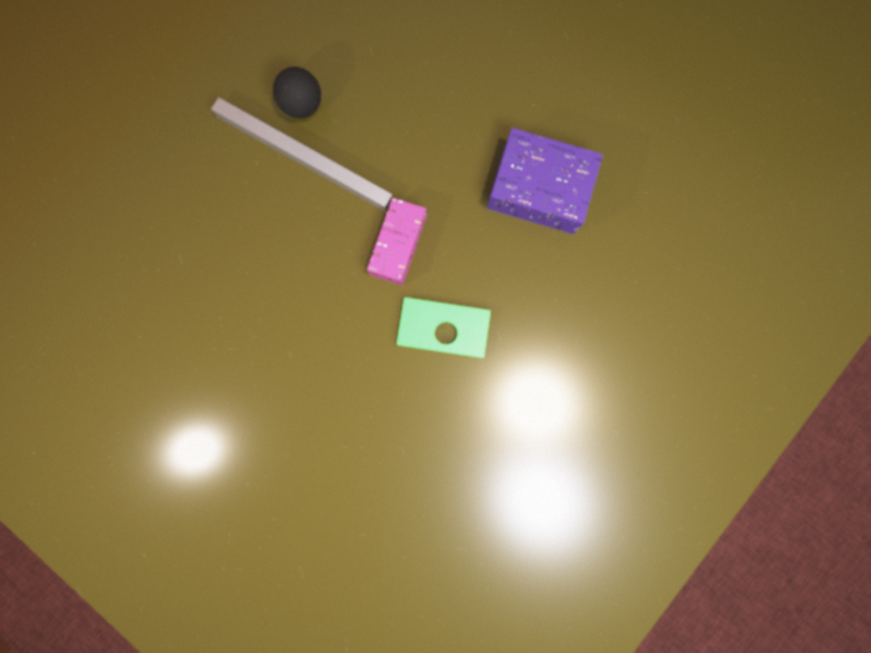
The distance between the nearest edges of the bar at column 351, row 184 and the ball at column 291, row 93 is 22 millimeters.
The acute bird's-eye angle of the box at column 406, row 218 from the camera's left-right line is 72°.
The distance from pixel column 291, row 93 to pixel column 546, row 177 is 309 millimeters.
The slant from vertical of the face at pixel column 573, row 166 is 90°.
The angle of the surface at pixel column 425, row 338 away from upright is 90°.
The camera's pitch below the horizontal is 83°.
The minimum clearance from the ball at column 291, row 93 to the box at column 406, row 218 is 146 millimeters.
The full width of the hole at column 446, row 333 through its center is 28 millimeters.
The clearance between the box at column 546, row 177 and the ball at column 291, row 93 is 230 millimeters.
